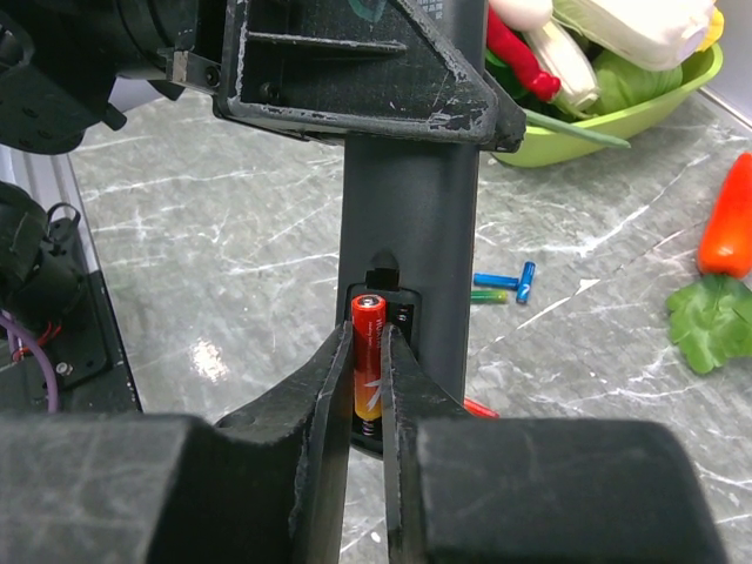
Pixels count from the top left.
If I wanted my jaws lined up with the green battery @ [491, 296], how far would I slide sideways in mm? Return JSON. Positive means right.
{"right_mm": 105}

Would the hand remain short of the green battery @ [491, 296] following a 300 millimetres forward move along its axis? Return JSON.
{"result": false}

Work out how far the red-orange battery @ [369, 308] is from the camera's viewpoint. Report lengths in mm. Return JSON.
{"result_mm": 137}

